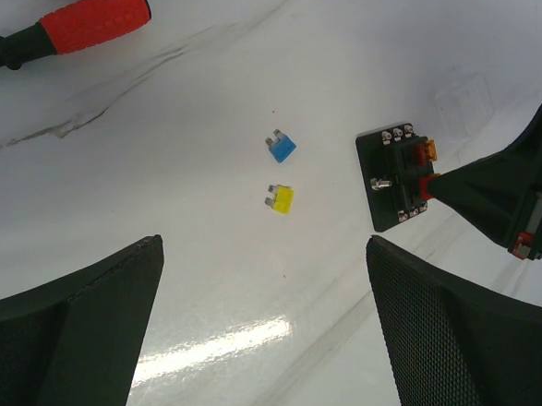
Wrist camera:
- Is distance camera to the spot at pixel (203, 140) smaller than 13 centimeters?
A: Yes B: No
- B
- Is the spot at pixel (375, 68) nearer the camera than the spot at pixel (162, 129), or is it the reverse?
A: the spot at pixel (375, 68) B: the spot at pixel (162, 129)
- B
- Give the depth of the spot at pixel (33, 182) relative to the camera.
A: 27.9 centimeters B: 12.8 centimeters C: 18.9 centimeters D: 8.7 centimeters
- C
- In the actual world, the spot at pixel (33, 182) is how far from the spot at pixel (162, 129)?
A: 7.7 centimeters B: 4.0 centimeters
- A
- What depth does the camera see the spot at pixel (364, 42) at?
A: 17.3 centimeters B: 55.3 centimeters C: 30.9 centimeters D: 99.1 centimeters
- C
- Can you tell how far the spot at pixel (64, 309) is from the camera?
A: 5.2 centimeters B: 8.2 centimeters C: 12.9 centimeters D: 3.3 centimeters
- B
